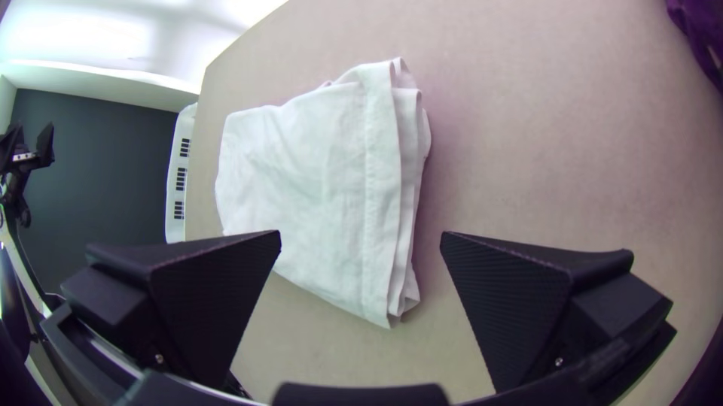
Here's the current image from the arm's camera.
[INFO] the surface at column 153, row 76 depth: 0.76 m
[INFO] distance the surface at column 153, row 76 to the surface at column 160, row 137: 0.60 m
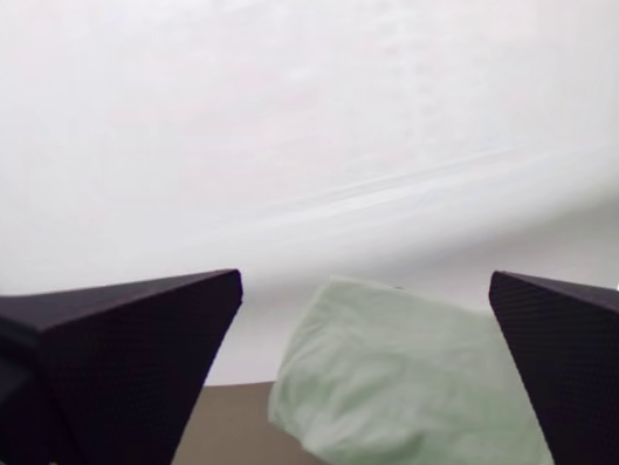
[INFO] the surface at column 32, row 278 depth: 0.62 m
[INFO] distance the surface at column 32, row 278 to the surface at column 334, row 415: 0.62 m
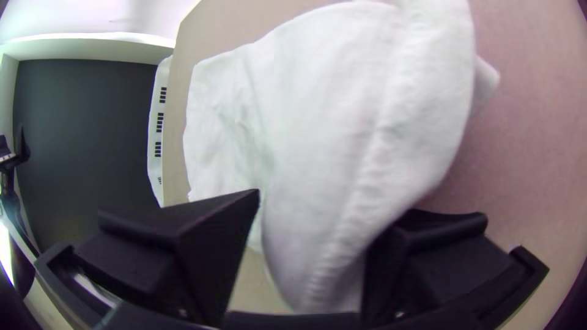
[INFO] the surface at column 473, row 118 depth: 0.08 m
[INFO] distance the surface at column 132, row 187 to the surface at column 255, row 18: 1.57 m
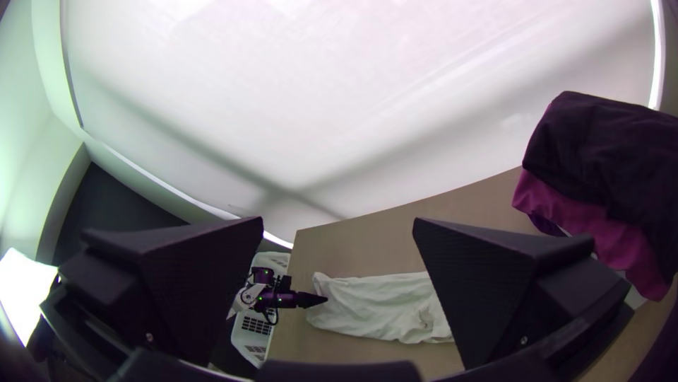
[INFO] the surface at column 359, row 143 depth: 0.59 m
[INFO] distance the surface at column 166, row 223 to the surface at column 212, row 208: 0.63 m
